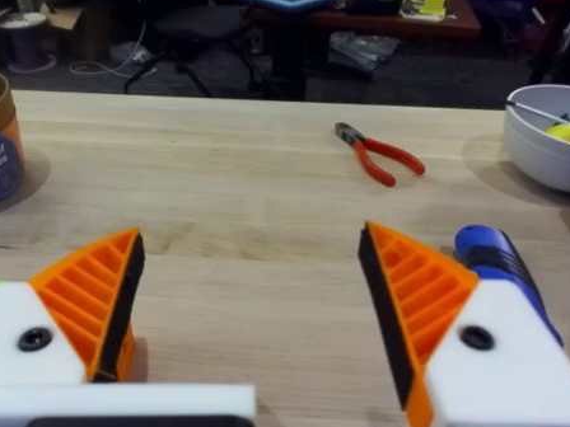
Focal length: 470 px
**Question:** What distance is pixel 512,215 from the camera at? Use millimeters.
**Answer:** Its depth is about 480mm.

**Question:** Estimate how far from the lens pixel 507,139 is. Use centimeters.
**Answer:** It's 53.0cm away.

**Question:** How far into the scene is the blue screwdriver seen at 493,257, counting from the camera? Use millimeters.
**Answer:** It's 375mm away.

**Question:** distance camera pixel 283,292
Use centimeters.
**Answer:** About 37.7cm.

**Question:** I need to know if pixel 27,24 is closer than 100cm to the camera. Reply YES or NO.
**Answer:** NO

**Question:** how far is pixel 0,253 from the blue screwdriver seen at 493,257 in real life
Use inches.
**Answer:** Roughly 16.0in.

